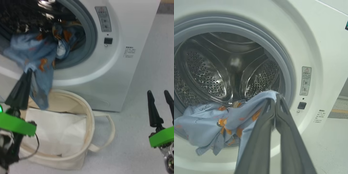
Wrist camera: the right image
- Does the camera see the clothes near (206,123) at a greater distance than the steel drum near (206,72)? Reply YES or NO.
= NO
- How far is the steel drum near (206,72) away from point (323,132) (inches)?
= 38.3
- Is point (247,71) further back in the scene than point (285,79)? Reply YES or NO.
= YES
- The clothes near (206,123) and point (285,79): distance (inches)?
= 7.9
- How far is point (335,88) from point (313,60) (inches)?
= 4.3
